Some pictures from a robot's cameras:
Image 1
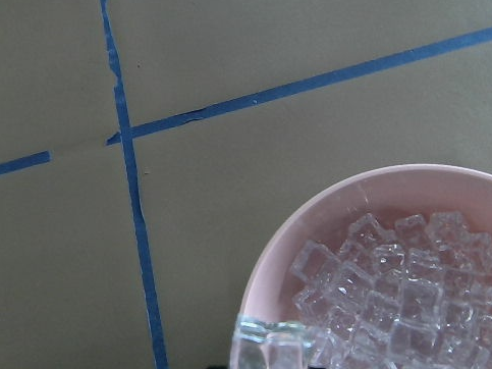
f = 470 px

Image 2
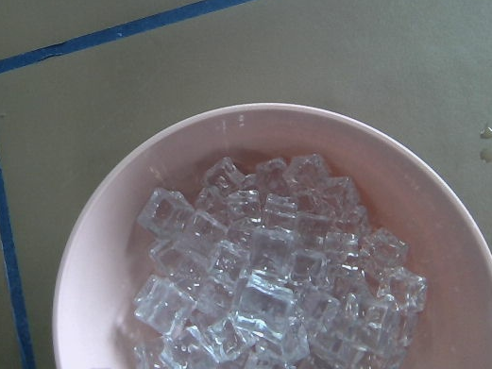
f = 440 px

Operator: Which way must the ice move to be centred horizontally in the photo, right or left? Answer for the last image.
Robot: right
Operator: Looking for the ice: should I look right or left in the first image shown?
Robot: right
